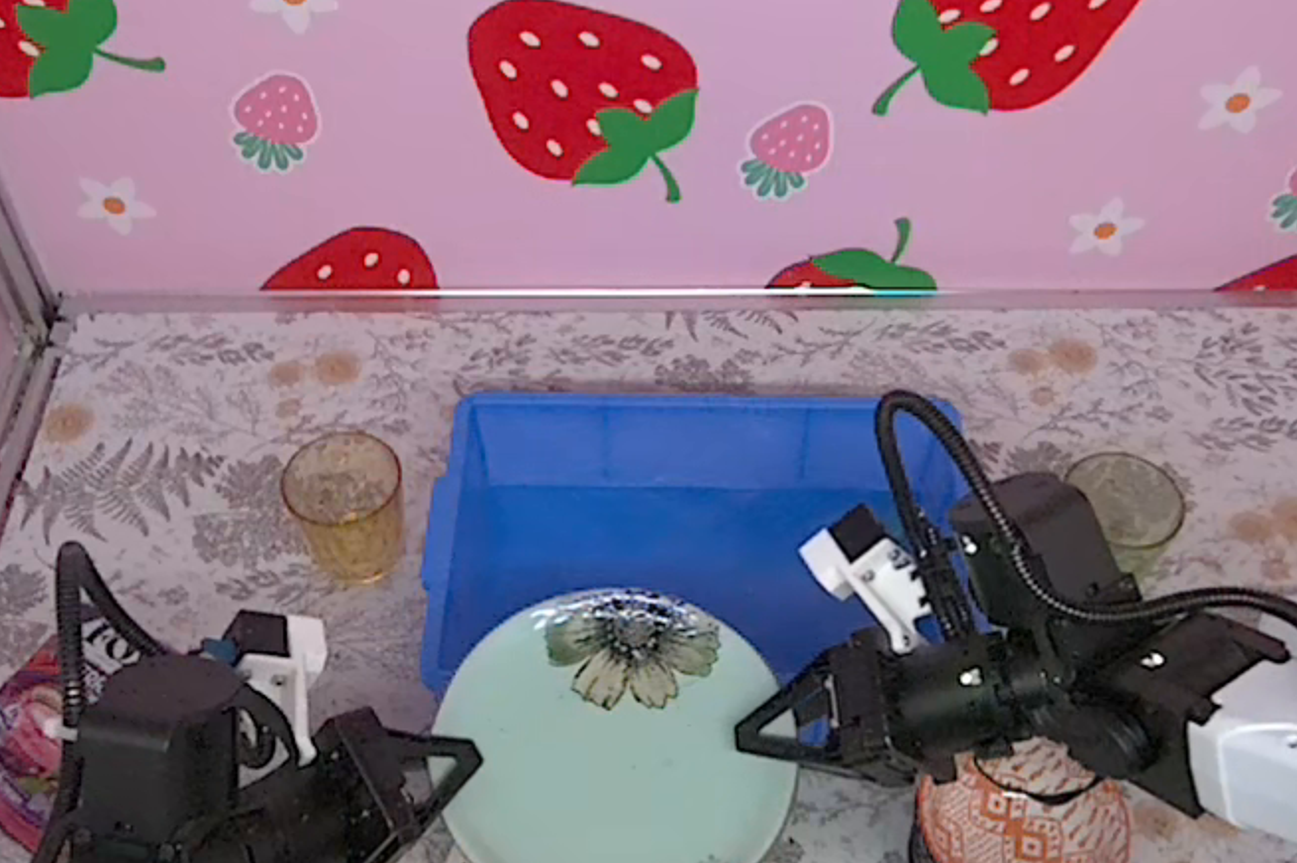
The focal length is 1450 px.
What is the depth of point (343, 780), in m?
0.70
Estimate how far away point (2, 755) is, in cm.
94.8
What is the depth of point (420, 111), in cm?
114.3
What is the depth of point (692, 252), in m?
1.24
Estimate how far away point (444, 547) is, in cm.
97.2
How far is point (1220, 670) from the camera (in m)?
0.62
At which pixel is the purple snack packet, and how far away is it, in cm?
(4, 757), 94.8 cm
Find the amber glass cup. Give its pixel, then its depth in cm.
(347, 513), 97.7 cm
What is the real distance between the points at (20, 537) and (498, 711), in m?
0.49
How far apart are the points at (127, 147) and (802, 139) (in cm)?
53.8
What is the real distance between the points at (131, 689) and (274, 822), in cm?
9.9
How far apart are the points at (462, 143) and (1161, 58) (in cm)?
54.5
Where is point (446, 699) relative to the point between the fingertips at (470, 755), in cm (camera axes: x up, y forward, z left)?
2.8, 1.3, 1.5
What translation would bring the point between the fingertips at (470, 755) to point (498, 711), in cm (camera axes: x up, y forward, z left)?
1.8, 2.8, -1.2
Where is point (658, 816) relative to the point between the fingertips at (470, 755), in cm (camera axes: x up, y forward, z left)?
-3.0, -1.4, -10.2
